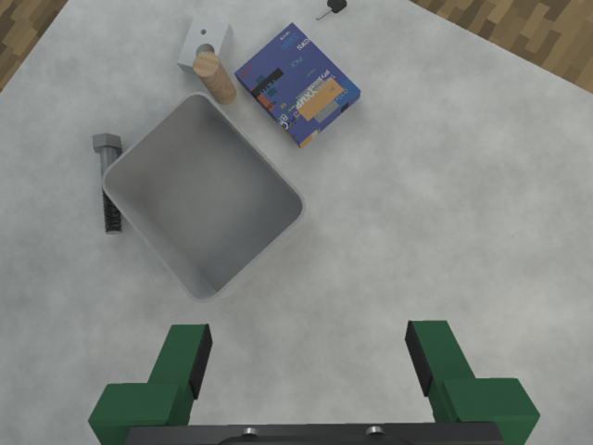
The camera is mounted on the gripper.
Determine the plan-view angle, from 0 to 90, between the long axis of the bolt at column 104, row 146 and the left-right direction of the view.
Approx. 82 degrees

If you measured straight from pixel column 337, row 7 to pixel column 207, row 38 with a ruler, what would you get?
Approx. 17.3 cm

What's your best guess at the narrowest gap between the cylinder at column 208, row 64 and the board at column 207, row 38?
Approx. 0.9 cm

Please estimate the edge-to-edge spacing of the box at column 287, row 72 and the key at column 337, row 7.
Approx. 3.2 cm

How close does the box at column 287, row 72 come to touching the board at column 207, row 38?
Approx. 2.8 cm

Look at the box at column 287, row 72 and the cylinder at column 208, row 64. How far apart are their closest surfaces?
Approx. 0.9 cm

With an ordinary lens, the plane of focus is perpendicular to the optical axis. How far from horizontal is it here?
Approx. 10 degrees

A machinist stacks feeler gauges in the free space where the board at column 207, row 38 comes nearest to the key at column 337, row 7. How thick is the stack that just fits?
Approx. 11.0 cm

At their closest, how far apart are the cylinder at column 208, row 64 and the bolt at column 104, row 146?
Approx. 12.9 cm

